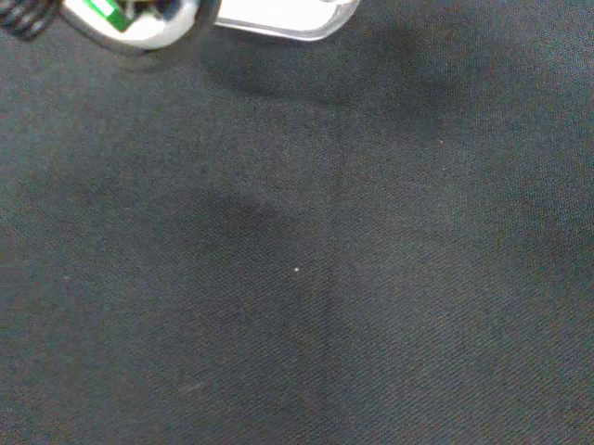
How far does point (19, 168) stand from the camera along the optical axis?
0.146 m

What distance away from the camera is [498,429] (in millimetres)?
126

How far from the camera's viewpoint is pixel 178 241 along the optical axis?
0.455ft

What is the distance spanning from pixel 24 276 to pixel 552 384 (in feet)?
0.408

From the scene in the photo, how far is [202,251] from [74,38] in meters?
0.078

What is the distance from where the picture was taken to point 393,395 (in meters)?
0.127

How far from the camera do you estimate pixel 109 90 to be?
0.518 ft

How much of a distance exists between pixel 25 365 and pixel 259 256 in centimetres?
5.6

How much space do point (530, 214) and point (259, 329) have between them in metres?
0.078

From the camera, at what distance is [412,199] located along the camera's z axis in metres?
0.150

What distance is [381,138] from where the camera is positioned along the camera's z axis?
0.158 metres

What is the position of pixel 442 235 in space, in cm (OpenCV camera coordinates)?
(3.7, 0.3, 14.6)

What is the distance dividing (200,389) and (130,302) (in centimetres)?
2.6

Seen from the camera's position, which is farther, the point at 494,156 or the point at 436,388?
the point at 494,156

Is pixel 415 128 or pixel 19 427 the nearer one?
pixel 19 427

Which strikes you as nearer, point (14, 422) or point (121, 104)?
point (14, 422)

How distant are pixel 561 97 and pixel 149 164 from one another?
12.1cm

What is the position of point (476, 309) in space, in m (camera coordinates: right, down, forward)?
(0.043, 0.021, 0.138)

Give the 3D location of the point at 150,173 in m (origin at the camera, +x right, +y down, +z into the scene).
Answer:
(-0.038, -0.013, 0.147)

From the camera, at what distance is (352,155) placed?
0.155 meters

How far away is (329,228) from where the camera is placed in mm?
144
